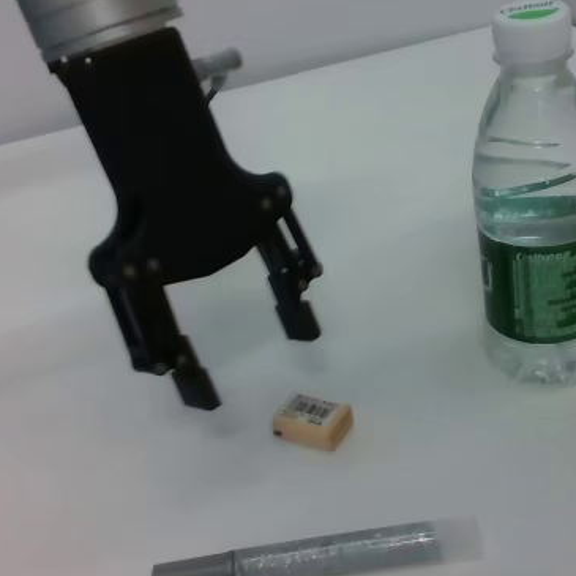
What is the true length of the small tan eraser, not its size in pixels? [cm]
It's about 3.6 centimetres long.
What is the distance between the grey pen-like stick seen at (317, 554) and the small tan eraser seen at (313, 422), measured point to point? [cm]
They're about 7.5 centimetres apart.
